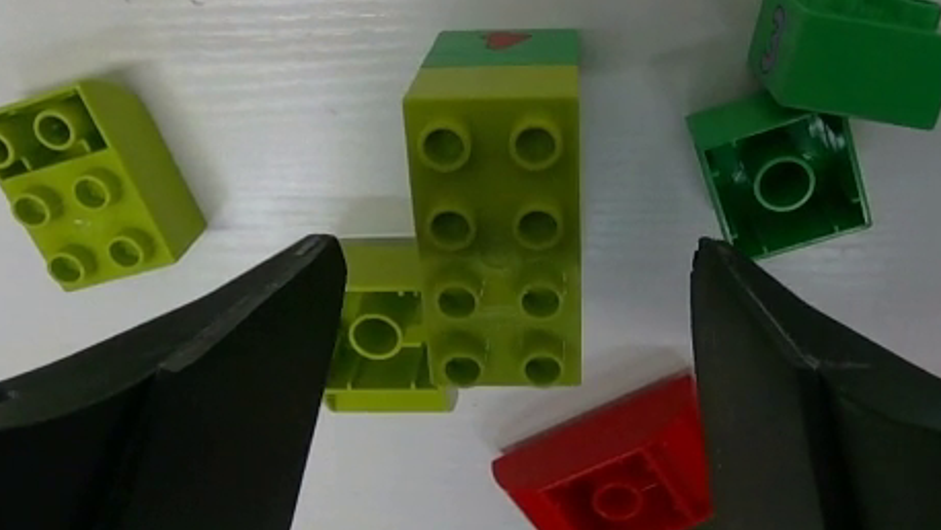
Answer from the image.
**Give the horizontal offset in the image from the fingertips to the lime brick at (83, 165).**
left by 9.7 centimetres

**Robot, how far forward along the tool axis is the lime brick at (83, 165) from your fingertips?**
about 3.4 centimetres

